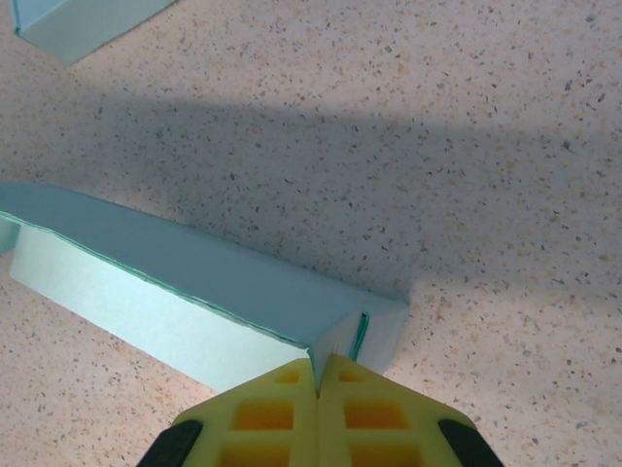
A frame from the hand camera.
### Say the depth of pixel (86,176). Answer in cm. Leave out the unit.
29.1

### distance camera pixel (366,76)
Answer in cm. Leave out the unit.
22.9

### I'm wondering how far pixel (581,405) is from pixel (167,39). Answer in cm. Leave out the unit.
34.2

### Pixel (86,176) and pixel (366,76): distance in cm? Leave out the unit.
22.1

